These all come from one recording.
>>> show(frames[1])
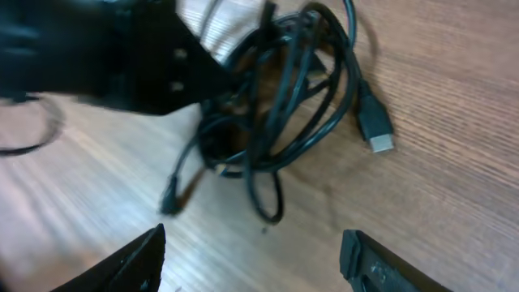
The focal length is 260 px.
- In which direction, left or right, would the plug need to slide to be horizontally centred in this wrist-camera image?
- Left
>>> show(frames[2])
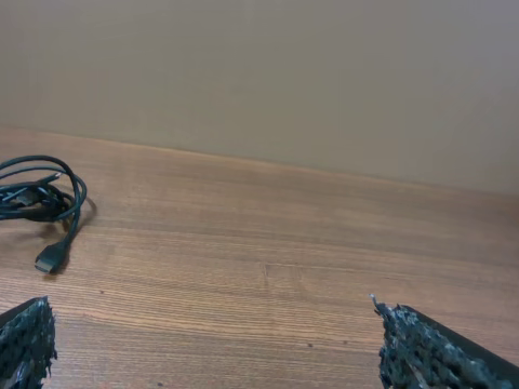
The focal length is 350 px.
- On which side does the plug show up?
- Left
